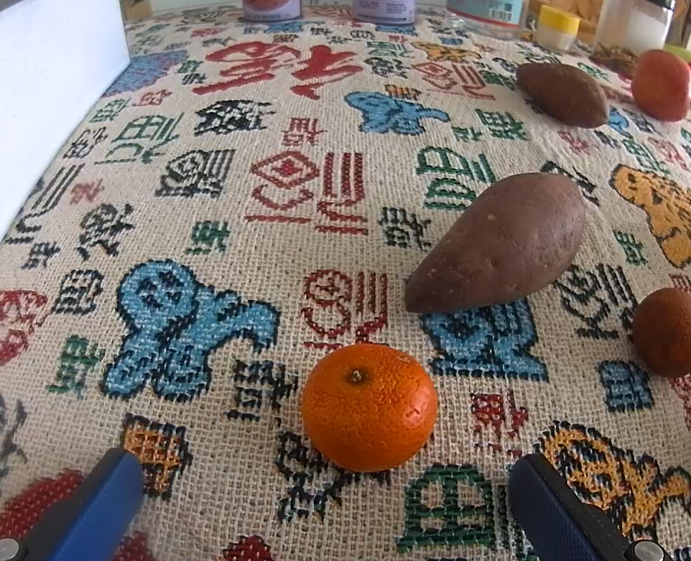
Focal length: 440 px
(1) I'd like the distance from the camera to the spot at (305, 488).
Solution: about 10.5 centimetres
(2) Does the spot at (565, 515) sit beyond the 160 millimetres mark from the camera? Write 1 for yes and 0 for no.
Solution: 0
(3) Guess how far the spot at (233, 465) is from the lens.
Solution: about 10.8 centimetres
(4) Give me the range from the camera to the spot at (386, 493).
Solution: about 10.5 centimetres
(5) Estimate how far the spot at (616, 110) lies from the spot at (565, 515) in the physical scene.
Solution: about 35.3 centimetres
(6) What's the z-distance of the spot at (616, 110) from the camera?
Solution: about 30.5 centimetres
